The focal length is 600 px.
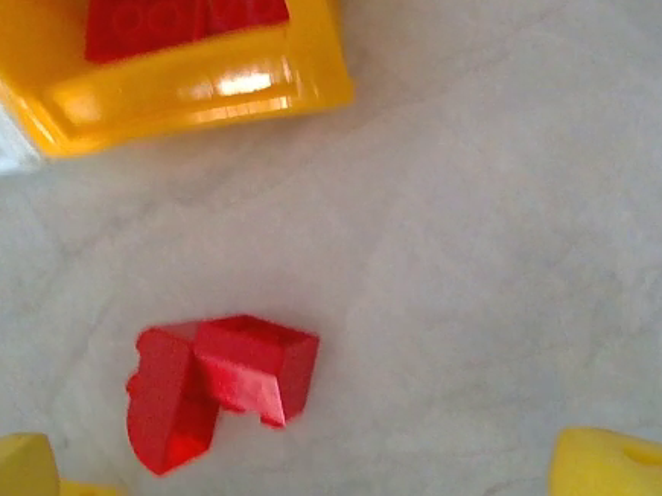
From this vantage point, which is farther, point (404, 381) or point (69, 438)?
point (69, 438)

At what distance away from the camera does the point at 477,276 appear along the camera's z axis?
7.65 inches

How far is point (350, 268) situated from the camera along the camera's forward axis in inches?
8.20

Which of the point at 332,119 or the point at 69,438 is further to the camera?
the point at 69,438

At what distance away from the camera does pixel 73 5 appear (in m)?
0.222

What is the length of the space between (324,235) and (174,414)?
0.080 metres

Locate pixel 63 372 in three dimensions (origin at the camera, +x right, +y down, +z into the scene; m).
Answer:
(-0.115, 0.053, 0.251)

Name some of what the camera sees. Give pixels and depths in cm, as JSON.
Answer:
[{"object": "yellow bin", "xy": [194, 98], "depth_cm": 19.0}]

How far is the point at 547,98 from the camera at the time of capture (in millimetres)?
189

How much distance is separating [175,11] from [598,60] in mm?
140

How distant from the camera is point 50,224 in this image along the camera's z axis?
25.5 centimetres

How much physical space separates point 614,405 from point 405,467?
0.220 ft

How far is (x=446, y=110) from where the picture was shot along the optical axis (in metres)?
0.199

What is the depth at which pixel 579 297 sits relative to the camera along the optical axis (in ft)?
0.605

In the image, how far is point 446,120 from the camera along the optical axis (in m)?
0.199

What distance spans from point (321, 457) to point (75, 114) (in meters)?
0.147

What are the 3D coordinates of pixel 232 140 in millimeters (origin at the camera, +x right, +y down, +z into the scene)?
(-38, -41, 225)

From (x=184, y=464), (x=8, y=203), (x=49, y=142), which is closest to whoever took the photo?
(x=49, y=142)
